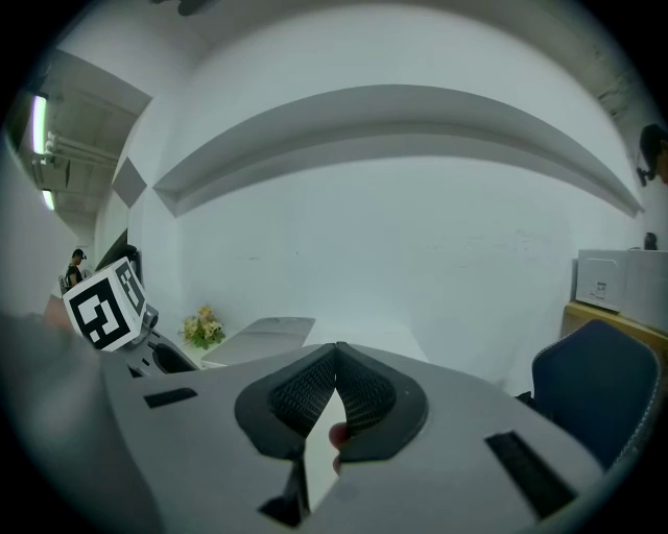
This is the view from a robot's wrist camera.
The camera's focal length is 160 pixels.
From where this photo was taken, how far away is the surface at 191,310? No need to be exact. Reply in plain English.

The camera sees the surface at 191,310 at a depth of 63 cm.

Find the depth of the surface at 355,289. No need to be exact. Reply in plain English.

The camera's distance to the surface at 355,289 comes out to 48 cm.

The surface at 392,337 or the surface at 268,287, which one's closer? Reply in plain English.

Checking the surface at 268,287 against the surface at 392,337, the one with less depth is the surface at 392,337.

Find out if the surface at 333,227 is farther than 20 cm from the camera
(yes/no)

yes

How far away from the viewer does the surface at 342,260 sit? No need to be exact. Reply in plain English.

From the viewpoint of this photo, the surface at 342,260 is 48 cm away.

What's the camera depth reading for the surface at 350,290? No need to be exact. Reply in plain English.

The surface at 350,290 sits 48 cm from the camera.

